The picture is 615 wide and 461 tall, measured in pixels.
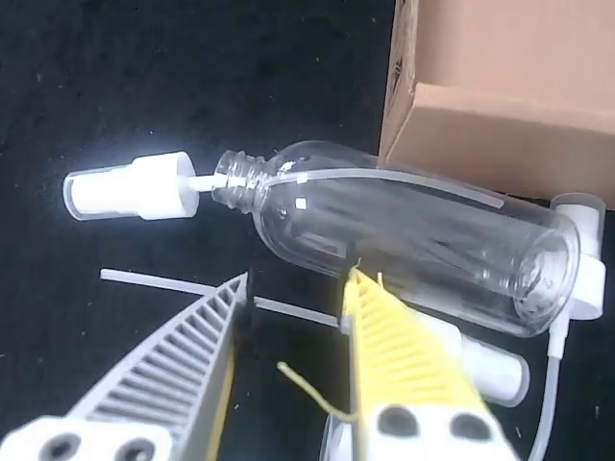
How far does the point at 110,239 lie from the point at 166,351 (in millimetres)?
96

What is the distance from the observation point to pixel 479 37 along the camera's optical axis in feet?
0.676

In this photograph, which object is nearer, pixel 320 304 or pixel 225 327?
pixel 225 327

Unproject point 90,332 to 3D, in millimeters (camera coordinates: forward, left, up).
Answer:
(166, 79, -41)

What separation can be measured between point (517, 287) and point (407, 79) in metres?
0.073

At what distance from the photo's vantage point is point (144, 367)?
0.297 ft

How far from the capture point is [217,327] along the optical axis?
0.108 m

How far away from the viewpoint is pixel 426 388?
8.7 cm

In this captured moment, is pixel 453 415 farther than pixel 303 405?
No

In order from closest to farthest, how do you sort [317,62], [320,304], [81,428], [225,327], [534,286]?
1. [81,428]
2. [225,327]
3. [534,286]
4. [320,304]
5. [317,62]

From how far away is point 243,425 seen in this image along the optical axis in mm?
149

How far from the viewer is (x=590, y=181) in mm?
153

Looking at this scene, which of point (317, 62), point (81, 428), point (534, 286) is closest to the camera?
point (81, 428)

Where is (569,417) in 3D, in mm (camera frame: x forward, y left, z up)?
(149, -92, -65)

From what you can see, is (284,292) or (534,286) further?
(284,292)

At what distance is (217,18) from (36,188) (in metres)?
0.113

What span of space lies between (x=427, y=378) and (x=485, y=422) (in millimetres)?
14

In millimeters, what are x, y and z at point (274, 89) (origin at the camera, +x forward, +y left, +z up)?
(199, 11, 62)

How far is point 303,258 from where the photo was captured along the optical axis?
0.146m

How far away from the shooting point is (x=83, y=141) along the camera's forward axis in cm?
19.0

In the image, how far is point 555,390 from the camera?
0.151m

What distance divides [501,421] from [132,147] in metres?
0.177

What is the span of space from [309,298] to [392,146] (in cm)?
6.3
